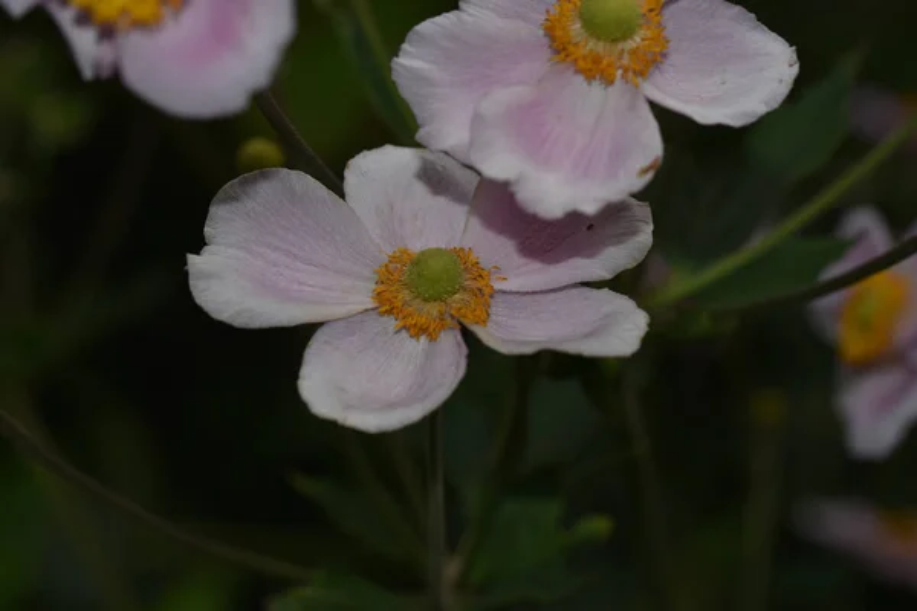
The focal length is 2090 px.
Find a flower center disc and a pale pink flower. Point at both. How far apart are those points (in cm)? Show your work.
Flower center disc: pixel (433, 290), depth: about 26.4 cm
Pale pink flower: pixel (413, 280), depth: about 26.8 cm
Difference in the image plane: about 0.3 cm
Depth difference = 26.8 - 26.4 = 0.4 cm
Distance = sqrt(difference in the image plane^2 + depth difference^2) = sqrt(0.3^2 + 0.4^2) = 0.5 cm
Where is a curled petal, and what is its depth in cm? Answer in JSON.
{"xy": [378, 373], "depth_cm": 26.5}
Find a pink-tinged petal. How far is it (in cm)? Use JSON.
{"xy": [283, 254], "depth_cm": 26.8}
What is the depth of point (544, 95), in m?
0.27
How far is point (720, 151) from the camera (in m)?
0.33
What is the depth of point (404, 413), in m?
0.25
